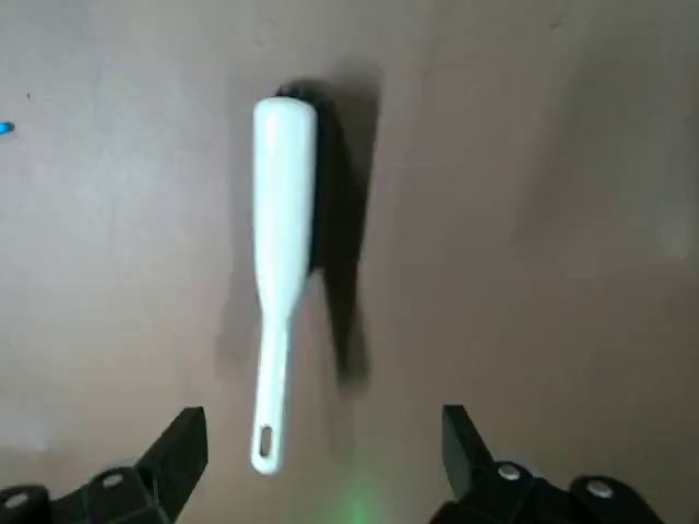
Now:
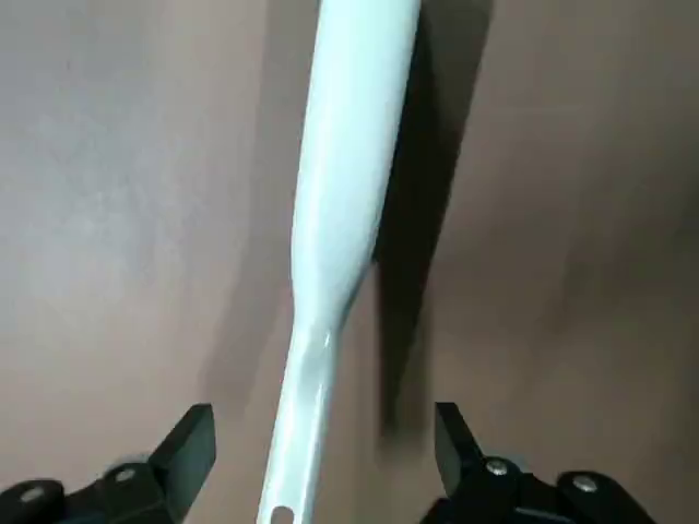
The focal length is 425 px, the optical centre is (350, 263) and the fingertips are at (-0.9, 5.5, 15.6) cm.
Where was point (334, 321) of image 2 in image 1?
[288, 325]
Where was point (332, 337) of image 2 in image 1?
[287, 335]
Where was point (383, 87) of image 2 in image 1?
[299, 189]
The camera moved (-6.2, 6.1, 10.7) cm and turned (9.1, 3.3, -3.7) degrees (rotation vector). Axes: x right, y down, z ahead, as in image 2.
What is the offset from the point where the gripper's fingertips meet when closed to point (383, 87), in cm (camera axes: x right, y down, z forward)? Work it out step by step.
Same point in image 1: (299, 189)
Lens distortion: small
Without the rotation = (299, 189) rotated by (-9.1, -3.3, 3.7) degrees = (278, 253)
Parallax in y = 253 - 87 = 166 px
Pixels from centre = 253 - 263 = -10 px
Depth = (focal length * move down - pixels from centre * move ahead) / parallax = (425 * 6.1 - (-10) * 10.7) / 166 = (2592.5 - (-107)) / 166 = 2699.5 / 166 = 16.3 cm
Right of the camera = (x - centre x) * depth / focal length = (383 - 350) * 16.3 / 425 = 1.3 cm
Down from the camera = (y - centre y) * depth / focal length = (87 - 263) * 16.3 / 425 = -6.8 cm
Offset = (right, down, depth) - fingertips = (1.3, -6.8, 16.3) - (-0.9, 5.5, 15.6) = (2.2, -12.3, 0.7) cm
Is that point where the fingertips would close? no
